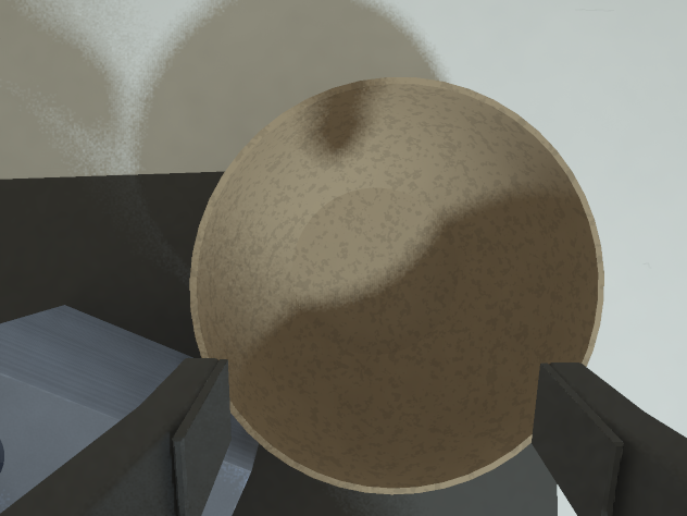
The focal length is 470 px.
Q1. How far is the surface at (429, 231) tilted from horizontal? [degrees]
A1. ~0 deg.

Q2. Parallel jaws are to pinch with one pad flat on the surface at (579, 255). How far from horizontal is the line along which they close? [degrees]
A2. ~2 deg.

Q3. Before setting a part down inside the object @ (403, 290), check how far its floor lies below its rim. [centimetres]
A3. ~7.2 centimetres.

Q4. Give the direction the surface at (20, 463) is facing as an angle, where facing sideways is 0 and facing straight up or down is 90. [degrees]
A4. ~90 deg.

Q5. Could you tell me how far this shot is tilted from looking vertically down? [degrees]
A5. ~5 deg.

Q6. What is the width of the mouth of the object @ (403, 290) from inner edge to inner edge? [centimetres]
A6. ~13.8 centimetres.

